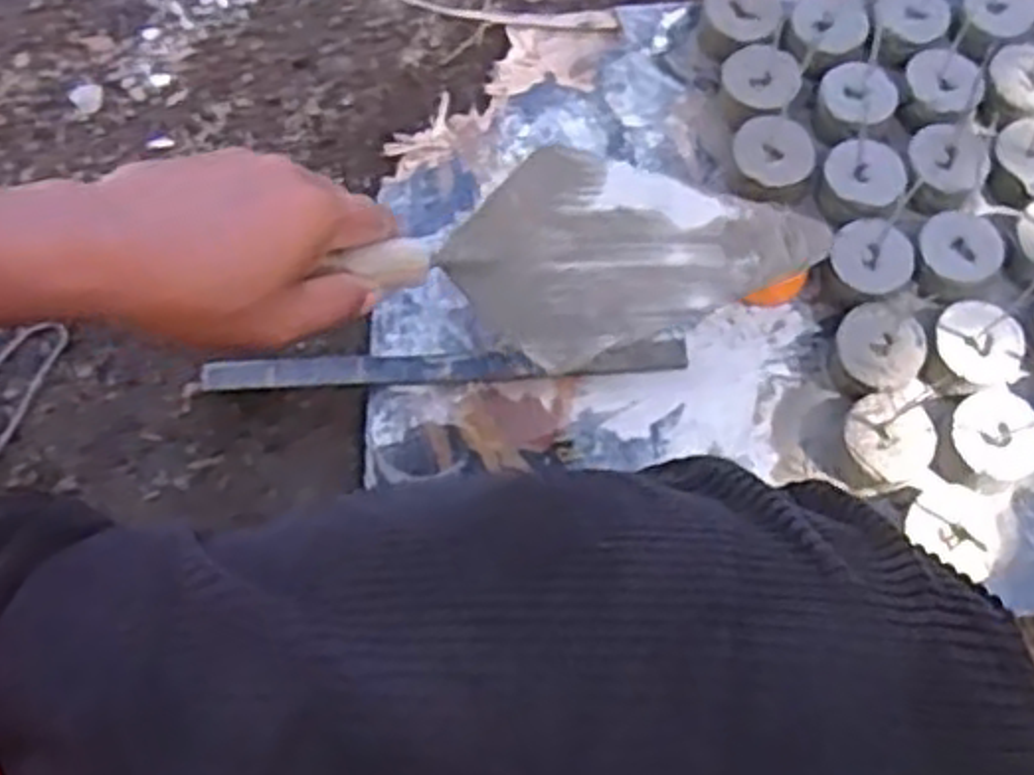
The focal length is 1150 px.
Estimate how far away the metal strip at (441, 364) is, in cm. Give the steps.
Edges: (197, 383), (687, 352)
True size ≈ 30.6 cm
Apparent size = sqrt((687 - 197)^2 + (383 - 352)^2) = 491 px
Distance = focal length * true size / apparent size = 1150 * 30.6 / 491 = 71.7 cm
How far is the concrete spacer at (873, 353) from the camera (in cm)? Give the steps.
Edges: (830, 349), (929, 349)
True size ≈ 6.0 cm
Apparent size = 929 - 830 = 99 px
Distance = focal length * true size / apparent size = 1150 * 6.0 / 99 = 69.7 cm
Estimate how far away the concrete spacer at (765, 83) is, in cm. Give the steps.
Edges: (719, 78), (803, 78)
True size ≈ 5.7 cm
Apparent size = 803 - 719 = 84 px
Distance = focal length * true size / apparent size = 1150 * 5.7 / 84 = 78.0 cm
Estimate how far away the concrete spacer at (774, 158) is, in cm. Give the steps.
Edges: (774, 114), (775, 202)
True size ≈ 5.7 cm
Apparent size = sqrt((775 - 774)^2 + (202 - 114)^2) = 88 px
Distance = focal length * true size / apparent size = 1150 * 5.7 / 88 = 74.5 cm
